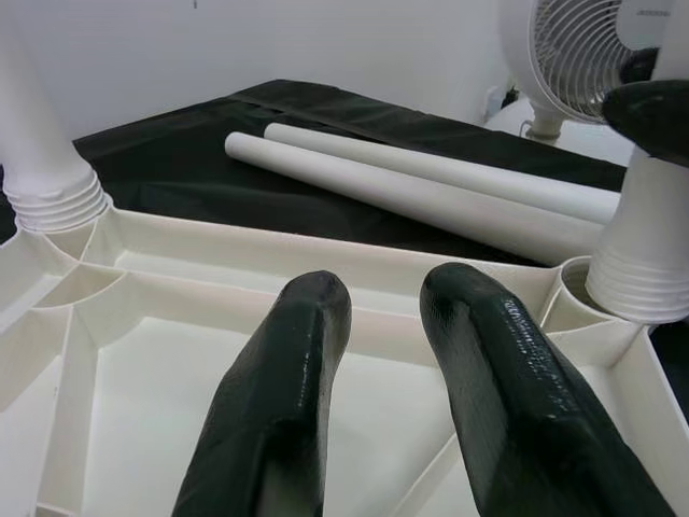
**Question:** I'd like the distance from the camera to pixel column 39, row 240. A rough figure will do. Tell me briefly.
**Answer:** Roughly 258 mm.

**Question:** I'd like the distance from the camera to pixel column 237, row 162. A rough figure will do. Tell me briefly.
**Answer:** Roughly 463 mm.

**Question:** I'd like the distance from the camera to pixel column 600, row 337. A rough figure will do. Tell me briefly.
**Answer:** Roughly 205 mm.

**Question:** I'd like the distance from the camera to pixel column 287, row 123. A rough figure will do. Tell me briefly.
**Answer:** Roughly 564 mm.

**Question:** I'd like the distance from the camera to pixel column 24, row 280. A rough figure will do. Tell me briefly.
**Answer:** Roughly 257 mm.

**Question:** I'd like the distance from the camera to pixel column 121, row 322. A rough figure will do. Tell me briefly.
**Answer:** Roughly 234 mm.

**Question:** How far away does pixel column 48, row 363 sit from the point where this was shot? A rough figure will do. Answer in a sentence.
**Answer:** It's 218 mm away.

